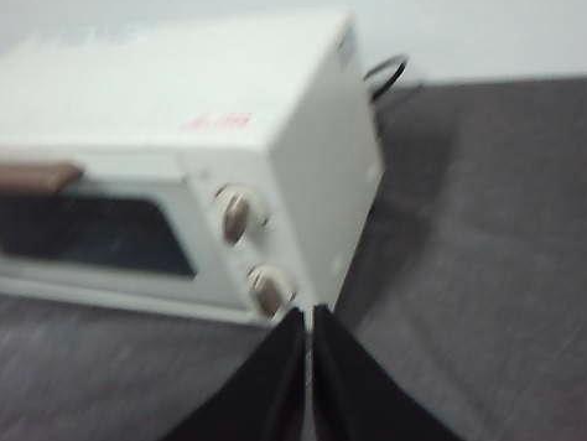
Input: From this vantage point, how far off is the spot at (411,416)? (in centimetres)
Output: Approximately 7.9 cm.
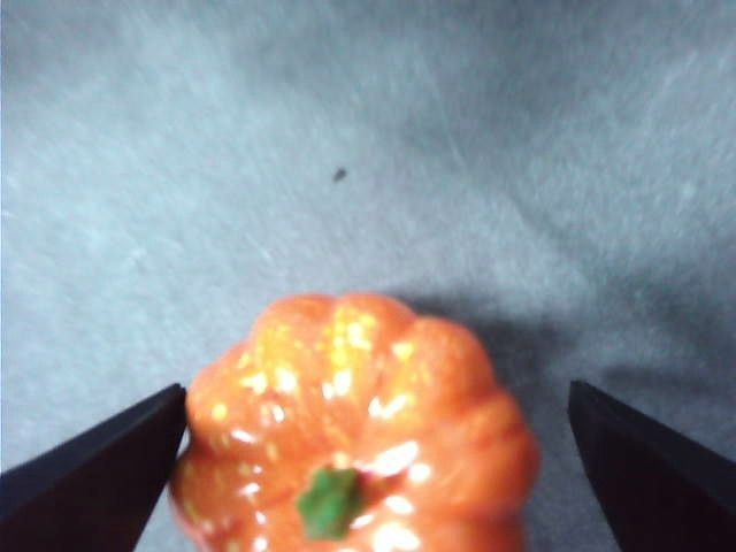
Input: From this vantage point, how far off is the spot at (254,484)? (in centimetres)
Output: Approximately 9.9 cm.
